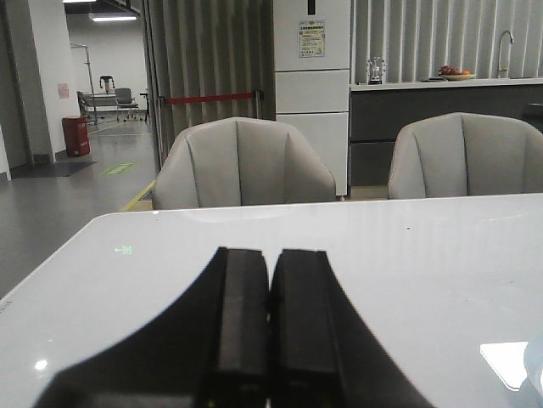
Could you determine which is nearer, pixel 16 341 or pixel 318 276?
pixel 318 276

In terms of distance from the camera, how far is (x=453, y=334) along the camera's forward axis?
0.450m

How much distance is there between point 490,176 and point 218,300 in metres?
1.142

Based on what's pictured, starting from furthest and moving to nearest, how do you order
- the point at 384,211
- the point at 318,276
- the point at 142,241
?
the point at 384,211 > the point at 142,241 > the point at 318,276

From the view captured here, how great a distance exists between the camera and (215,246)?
707 millimetres

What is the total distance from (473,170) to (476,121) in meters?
0.133

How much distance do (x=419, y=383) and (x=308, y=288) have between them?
350mm

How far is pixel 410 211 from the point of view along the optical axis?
0.839 m

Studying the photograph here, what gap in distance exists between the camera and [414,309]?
1.637 ft

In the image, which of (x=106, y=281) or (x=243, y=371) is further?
(x=106, y=281)

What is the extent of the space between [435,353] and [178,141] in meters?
0.895

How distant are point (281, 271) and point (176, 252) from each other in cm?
61.7

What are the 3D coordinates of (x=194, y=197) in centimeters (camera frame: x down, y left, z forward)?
(3.4, 20.9, 112.2)

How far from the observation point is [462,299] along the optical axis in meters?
0.517

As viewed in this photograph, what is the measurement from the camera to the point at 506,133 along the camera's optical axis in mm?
1072

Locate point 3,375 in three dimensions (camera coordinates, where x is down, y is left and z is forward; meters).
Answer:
(0.190, 0.269, 0.417)

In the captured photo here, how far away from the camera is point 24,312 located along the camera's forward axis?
532 mm

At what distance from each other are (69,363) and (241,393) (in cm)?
44.2

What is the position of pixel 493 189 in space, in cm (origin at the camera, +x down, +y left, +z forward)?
(1.1, -56.8, 107.6)

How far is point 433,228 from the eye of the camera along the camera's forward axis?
29.46 inches

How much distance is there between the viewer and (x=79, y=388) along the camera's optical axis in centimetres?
5.9

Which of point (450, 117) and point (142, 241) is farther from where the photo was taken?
point (450, 117)

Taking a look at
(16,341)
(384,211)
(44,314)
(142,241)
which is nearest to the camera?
(16,341)
